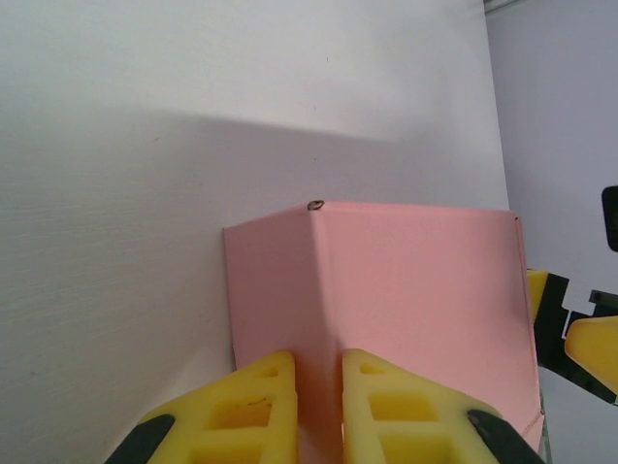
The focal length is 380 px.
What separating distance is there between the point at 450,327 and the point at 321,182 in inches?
3.09

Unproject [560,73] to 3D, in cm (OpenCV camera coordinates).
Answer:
(40.8, -25.7, 61.3)

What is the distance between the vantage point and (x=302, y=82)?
0.162 metres

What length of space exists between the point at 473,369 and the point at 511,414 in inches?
1.78

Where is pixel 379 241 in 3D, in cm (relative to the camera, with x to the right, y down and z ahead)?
(2.0, 0.3, 10.6)

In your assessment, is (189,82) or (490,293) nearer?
(189,82)

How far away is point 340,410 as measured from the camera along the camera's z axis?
0.083 m

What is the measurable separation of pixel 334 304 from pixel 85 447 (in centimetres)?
6.2

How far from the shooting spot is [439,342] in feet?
0.414

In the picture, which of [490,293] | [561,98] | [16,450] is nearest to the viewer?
[16,450]

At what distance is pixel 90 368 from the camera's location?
0.083 m

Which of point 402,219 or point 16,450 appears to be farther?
point 402,219

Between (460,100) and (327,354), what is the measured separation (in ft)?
1.325

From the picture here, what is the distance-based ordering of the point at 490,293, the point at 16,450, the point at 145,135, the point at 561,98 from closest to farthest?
the point at 16,450, the point at 145,135, the point at 490,293, the point at 561,98

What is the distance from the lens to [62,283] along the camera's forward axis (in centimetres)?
7.9

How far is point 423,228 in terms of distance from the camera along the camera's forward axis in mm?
126

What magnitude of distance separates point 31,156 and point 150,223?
3.0 centimetres

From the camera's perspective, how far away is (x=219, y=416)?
7.0cm

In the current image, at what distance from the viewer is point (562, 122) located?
61.1 cm

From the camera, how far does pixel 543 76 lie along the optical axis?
2.054ft

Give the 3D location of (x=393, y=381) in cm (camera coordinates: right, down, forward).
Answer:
(1.6, 2.9, 7.3)

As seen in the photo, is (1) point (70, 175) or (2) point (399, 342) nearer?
(1) point (70, 175)

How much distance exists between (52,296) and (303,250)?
2.13 inches
